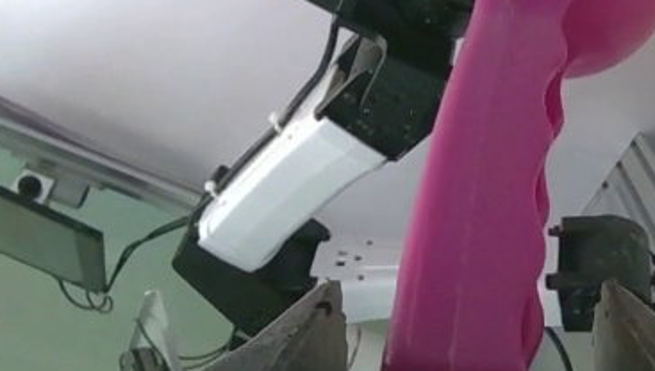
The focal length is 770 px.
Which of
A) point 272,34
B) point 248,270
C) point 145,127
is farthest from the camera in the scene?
point 145,127

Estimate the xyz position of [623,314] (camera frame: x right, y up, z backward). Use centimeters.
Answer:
(4.8, -2.1, -11.8)

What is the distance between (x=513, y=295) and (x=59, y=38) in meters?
0.803

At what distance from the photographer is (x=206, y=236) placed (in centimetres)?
58.8

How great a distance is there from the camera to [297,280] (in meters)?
0.612

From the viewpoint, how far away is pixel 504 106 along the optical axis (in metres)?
0.141

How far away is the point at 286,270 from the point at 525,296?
0.501 meters

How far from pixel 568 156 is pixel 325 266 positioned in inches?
15.18

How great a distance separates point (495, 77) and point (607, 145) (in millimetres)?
761

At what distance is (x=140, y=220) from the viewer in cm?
93.9

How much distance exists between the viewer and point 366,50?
1.462 feet

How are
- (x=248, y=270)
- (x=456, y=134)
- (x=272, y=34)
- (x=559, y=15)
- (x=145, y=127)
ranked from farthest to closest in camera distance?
(x=145, y=127) > (x=272, y=34) > (x=248, y=270) > (x=559, y=15) > (x=456, y=134)

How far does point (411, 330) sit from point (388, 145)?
1.181 ft

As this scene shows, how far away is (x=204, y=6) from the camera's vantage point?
806 mm

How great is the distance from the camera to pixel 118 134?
898mm

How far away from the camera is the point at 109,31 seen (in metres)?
0.833

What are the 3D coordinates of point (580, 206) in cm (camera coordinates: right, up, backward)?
(30.5, -2.4, -89.2)

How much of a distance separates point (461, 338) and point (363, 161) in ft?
1.238

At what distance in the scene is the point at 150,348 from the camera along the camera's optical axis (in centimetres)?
79.2

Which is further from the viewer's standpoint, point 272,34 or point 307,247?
point 272,34

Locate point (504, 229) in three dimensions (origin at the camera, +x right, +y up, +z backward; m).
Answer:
(0.029, -0.007, -0.123)
